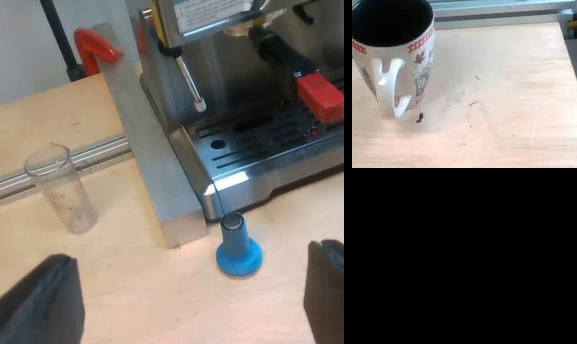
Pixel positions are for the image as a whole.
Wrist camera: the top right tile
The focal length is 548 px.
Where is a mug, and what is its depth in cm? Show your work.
Location: (391, 48)
Edge pixels: (353, 56), (433, 56)
Size in pixels = 433 - 353 = 80 px
Real size: about 7.5 cm
Depth = focal length * real size / size in pixels = 548 * 7.5 / 80 = 51.4 cm
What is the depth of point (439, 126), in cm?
53.3
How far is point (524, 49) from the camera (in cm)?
60.8
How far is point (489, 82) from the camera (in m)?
0.574
